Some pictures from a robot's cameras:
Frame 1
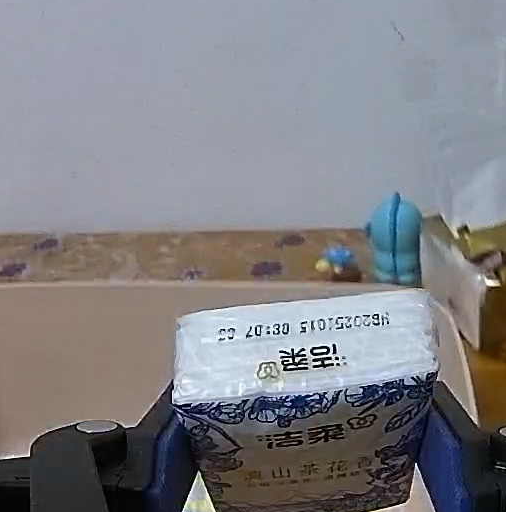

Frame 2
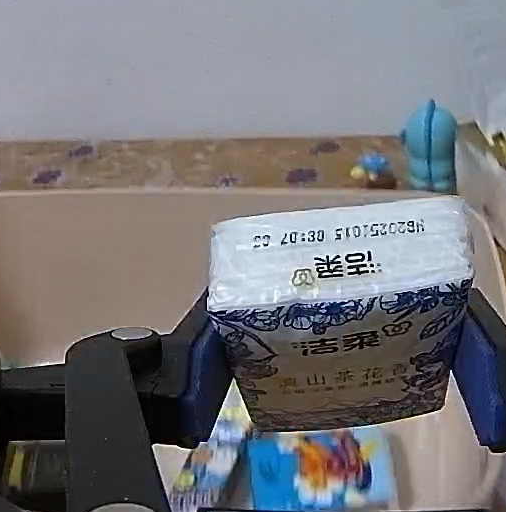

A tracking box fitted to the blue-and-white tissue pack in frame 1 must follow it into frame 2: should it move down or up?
up
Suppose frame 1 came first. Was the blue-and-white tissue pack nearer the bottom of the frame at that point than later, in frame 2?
yes
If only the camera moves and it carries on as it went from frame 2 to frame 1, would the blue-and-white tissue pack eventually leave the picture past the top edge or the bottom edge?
the bottom edge
